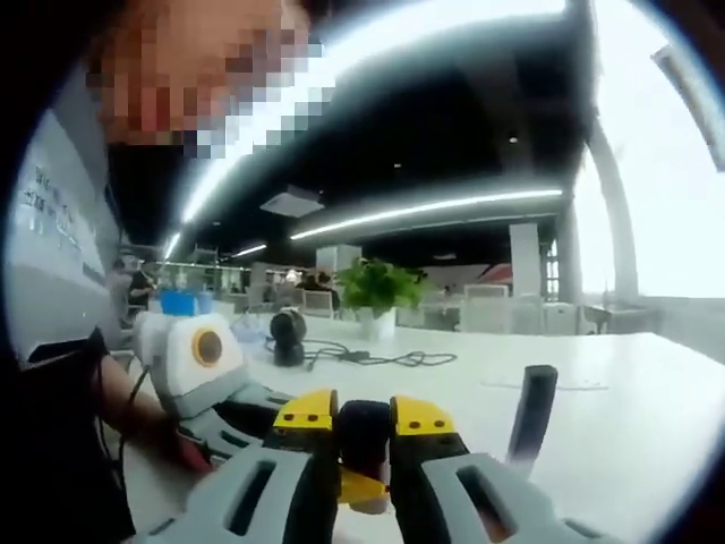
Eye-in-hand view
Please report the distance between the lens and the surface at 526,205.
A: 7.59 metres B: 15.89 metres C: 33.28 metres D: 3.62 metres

D: 3.62 metres

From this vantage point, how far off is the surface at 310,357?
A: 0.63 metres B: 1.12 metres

A: 0.63 metres

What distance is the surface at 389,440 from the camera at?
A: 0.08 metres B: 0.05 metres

A: 0.08 metres

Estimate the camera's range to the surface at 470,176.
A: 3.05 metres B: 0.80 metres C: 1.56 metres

A: 3.05 metres

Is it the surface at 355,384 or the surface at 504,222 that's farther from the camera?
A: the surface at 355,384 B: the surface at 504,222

B: the surface at 504,222

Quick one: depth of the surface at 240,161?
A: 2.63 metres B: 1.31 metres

A: 2.63 metres

